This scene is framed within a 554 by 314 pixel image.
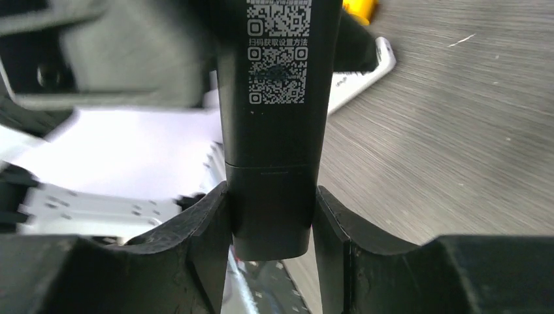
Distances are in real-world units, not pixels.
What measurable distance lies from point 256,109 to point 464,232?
242 mm

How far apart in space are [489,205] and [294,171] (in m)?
0.213

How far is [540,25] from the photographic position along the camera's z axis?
232mm

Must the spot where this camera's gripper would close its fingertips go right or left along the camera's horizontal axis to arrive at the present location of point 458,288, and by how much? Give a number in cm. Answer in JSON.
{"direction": "right", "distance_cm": 2.6}

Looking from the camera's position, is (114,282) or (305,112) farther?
(305,112)

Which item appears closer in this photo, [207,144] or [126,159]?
[126,159]

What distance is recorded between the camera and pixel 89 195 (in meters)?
0.415

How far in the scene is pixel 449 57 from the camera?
289 millimetres

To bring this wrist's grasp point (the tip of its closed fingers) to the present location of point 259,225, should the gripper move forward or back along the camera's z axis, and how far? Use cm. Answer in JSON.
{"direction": "back", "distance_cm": 1.9}

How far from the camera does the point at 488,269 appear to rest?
32 mm

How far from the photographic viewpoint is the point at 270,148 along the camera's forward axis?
11.2 centimetres

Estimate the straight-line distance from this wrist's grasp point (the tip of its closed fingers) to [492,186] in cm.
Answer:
20.6

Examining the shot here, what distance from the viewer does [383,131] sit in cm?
34.2

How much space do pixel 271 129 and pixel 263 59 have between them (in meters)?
0.026

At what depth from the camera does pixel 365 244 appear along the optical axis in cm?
7.0

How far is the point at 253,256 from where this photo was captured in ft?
0.463

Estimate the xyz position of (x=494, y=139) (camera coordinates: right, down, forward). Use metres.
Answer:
(0.188, -0.016, 0.243)

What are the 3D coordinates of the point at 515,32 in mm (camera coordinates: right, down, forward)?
(207, -110, 245)

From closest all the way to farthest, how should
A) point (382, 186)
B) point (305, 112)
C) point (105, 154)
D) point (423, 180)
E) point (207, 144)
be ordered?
point (305, 112) < point (423, 180) < point (382, 186) < point (105, 154) < point (207, 144)

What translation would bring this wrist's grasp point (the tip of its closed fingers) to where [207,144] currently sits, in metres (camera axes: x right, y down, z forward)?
(-0.198, -0.054, 0.648)

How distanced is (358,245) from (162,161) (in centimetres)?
77.4

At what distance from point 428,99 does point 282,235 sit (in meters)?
0.251

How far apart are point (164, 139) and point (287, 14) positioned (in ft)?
2.352

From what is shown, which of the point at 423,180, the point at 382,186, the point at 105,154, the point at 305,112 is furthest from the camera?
the point at 105,154

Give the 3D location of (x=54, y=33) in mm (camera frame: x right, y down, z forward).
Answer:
(-74, -41, 92)

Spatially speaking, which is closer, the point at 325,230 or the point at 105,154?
the point at 325,230

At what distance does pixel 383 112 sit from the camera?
1.134 feet
